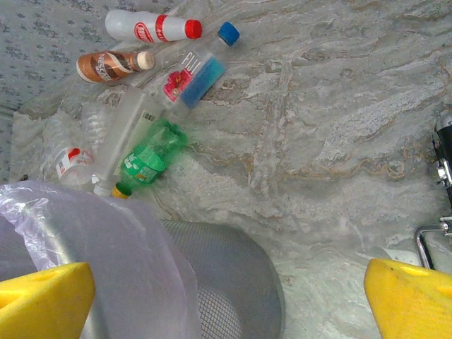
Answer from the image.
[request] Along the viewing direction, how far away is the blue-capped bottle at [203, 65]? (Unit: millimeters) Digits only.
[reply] 415
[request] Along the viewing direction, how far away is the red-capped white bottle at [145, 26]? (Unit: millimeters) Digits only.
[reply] 495
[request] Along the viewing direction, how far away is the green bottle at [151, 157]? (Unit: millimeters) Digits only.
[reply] 435
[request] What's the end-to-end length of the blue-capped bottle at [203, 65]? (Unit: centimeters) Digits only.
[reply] 16
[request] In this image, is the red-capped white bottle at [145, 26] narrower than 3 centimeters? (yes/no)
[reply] No.
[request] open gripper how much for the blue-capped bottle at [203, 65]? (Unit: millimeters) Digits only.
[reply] 63
